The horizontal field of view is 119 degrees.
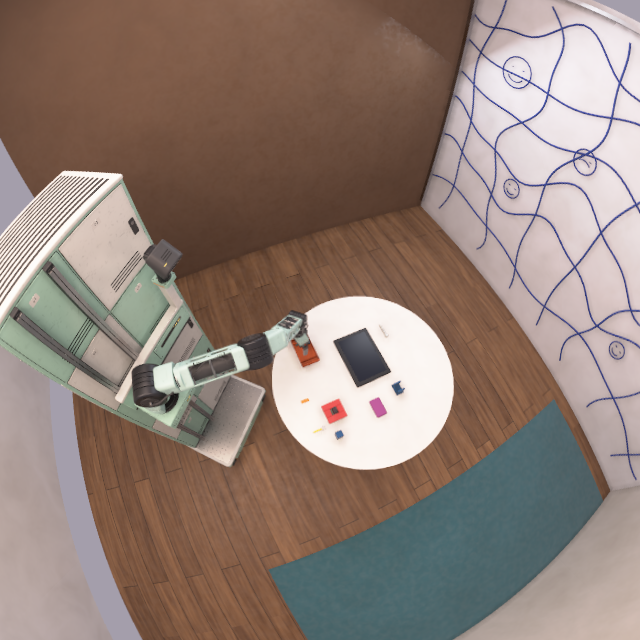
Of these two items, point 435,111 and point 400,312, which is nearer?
point 400,312

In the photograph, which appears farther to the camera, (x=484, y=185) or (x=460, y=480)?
(x=484, y=185)

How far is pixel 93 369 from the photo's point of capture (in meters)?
0.768

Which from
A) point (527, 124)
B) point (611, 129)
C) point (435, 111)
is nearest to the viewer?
point (611, 129)

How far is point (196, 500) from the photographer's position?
1707mm

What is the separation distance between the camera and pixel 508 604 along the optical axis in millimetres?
1221

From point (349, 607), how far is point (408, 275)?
2686 millimetres

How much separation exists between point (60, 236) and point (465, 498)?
2.496m

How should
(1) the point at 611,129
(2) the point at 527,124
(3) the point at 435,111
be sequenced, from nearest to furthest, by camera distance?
1. (1) the point at 611,129
2. (2) the point at 527,124
3. (3) the point at 435,111

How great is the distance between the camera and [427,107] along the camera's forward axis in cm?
211.7

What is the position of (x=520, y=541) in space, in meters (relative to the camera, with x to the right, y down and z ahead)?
(1.480, 1.635, 1.514)

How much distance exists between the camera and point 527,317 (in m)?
2.343

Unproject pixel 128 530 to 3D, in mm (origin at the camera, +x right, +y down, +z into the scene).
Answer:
(-1357, 1492, 1526)

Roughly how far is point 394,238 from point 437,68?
5.574 feet

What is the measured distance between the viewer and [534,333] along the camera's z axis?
231.0 centimetres

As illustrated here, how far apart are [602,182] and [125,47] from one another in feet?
9.651

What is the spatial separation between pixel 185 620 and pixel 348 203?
145.71 inches

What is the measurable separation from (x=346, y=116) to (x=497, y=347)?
2247 millimetres

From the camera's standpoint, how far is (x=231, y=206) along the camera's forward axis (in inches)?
89.20

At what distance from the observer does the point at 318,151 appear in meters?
2.167

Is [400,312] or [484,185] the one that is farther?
[484,185]

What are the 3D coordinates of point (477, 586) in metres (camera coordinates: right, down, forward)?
(1.098, 1.858, 1.373)

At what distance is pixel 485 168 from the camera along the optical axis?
7.115 feet
